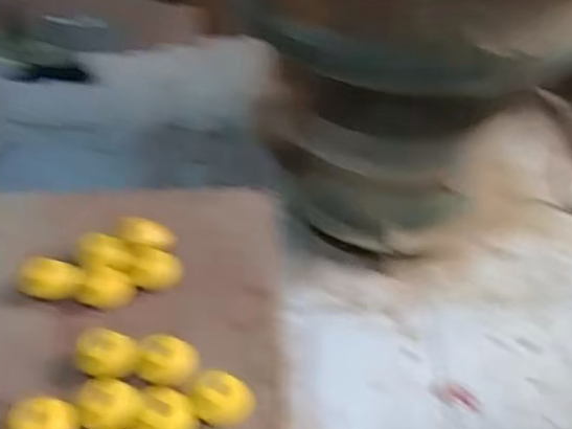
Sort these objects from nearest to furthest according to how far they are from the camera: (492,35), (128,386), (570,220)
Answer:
(128,386), (492,35), (570,220)

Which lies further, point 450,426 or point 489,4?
point 450,426

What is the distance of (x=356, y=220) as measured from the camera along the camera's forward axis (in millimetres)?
1391

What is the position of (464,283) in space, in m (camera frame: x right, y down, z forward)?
(0.379, 0.145, 1.308)

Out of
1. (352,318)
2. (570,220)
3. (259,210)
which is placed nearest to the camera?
(259,210)

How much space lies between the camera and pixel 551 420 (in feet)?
3.605

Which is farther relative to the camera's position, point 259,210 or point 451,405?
point 451,405

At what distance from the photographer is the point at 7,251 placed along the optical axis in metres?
0.755

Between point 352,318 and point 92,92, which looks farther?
point 92,92

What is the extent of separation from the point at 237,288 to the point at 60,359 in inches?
7.50

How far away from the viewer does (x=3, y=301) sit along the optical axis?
664 mm

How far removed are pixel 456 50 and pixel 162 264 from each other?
521 mm

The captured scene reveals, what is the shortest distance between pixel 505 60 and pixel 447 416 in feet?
2.024

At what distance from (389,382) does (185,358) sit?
663 mm

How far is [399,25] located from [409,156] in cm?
32.7

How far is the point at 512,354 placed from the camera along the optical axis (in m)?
1.198

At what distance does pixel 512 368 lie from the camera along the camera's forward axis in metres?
1.170

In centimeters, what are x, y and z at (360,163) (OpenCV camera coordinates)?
(14.4, -9.7, 121.2)

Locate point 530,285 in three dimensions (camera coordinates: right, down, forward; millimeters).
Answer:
(527, 152, 1324)

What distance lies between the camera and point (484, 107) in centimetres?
100.6

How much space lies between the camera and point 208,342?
64.2 centimetres

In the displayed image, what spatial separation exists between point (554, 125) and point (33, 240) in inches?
52.45

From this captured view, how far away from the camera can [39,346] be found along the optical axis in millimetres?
628
